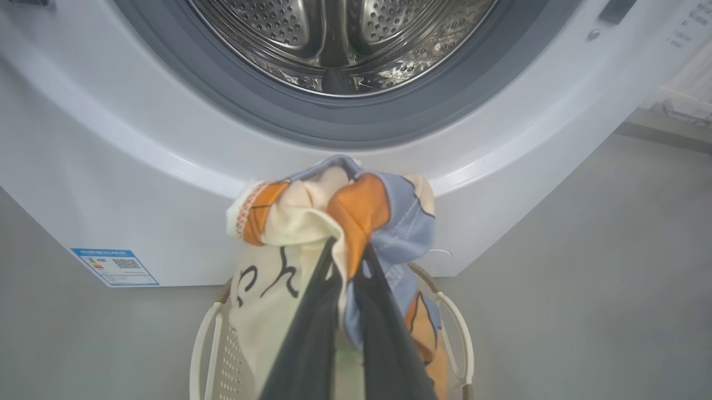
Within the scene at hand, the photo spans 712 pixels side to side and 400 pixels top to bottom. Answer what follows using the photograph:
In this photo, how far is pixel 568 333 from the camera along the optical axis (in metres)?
0.508

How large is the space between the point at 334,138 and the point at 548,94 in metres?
0.201

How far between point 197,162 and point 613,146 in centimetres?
146.0

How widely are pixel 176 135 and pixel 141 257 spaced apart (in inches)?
7.77

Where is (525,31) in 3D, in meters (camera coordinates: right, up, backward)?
(0.131, 0.125, -0.208)

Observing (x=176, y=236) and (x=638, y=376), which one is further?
(x=638, y=376)

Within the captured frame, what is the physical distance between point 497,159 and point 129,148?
13.28 inches

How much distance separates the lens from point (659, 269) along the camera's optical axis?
67.8 centimetres

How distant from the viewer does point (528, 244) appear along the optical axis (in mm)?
633

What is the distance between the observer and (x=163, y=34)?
0.542 ft

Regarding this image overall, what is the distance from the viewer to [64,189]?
0.740 feet

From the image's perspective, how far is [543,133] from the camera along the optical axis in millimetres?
272

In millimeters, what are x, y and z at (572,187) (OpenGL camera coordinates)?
(657, 16, -826)

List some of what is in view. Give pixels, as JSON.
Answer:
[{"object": "cream cartoon garment", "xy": [290, 223]}]

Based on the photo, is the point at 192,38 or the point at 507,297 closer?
the point at 192,38

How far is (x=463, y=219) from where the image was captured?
0.378 metres

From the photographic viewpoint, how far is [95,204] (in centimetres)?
24.5

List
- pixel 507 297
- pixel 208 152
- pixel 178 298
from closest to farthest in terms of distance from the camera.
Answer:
pixel 208 152, pixel 178 298, pixel 507 297
